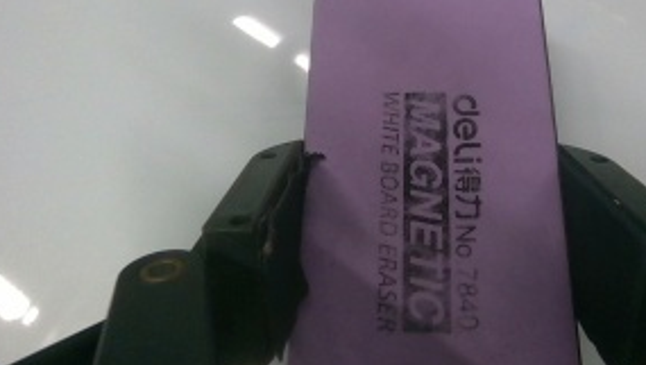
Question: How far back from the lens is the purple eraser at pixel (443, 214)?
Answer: Roughly 81 mm from the viewpoint.

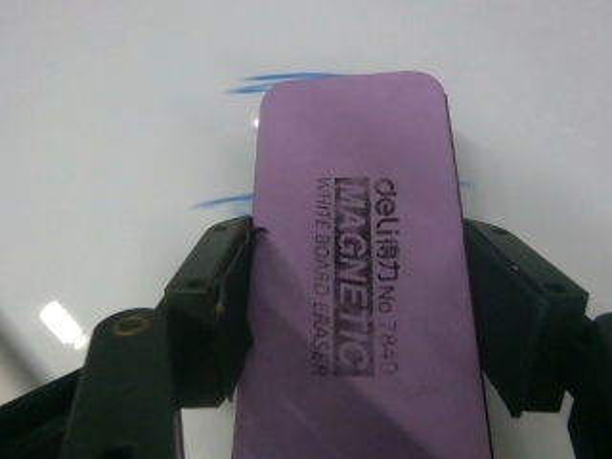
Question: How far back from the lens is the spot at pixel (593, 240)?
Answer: Roughly 122 mm from the viewpoint.

